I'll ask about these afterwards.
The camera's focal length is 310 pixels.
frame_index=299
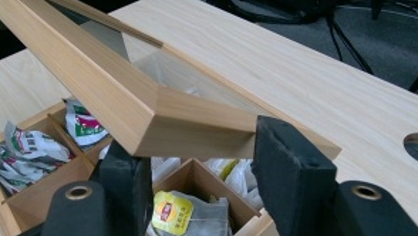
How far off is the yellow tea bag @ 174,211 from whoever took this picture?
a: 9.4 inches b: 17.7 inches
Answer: a
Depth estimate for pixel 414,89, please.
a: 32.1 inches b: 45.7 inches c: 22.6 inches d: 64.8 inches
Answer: b
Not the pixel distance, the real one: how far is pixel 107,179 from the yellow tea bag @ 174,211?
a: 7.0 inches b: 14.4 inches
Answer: a
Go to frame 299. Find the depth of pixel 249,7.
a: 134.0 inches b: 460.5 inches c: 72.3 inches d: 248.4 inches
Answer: c
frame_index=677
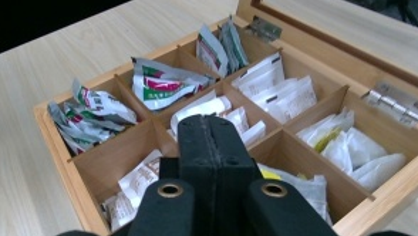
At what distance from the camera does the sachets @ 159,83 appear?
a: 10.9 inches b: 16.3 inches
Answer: a
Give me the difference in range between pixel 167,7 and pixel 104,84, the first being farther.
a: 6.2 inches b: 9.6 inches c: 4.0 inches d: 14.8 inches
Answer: b
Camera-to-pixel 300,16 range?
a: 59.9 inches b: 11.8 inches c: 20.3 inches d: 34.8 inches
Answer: b
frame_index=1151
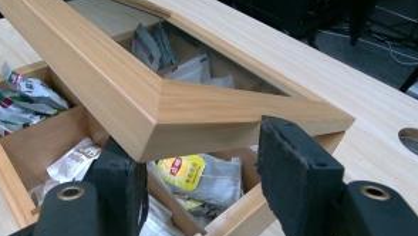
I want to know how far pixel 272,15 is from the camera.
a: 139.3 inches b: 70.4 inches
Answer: b
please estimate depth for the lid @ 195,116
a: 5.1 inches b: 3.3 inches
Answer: b
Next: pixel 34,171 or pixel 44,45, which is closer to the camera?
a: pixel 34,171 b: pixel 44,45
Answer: b
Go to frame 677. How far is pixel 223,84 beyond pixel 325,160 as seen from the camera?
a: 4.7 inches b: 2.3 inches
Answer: b
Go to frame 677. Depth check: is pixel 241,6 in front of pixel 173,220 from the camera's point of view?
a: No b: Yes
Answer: a
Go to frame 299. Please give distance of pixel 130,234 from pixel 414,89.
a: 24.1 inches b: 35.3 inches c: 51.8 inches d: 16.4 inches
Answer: c
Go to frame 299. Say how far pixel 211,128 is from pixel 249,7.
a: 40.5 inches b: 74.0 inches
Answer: b
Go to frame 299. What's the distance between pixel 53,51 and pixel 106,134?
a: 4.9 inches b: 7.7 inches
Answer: b
